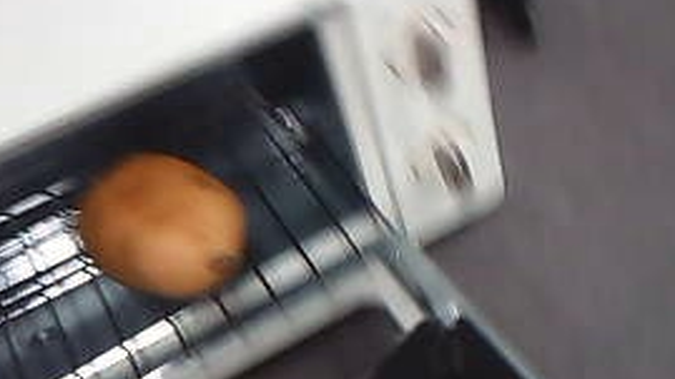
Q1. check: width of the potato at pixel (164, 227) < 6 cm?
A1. No

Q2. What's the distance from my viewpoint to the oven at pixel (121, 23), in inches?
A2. 20.1

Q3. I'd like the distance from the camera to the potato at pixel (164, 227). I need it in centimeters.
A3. 51.9

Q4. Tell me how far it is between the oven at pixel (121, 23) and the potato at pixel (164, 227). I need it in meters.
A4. 0.094

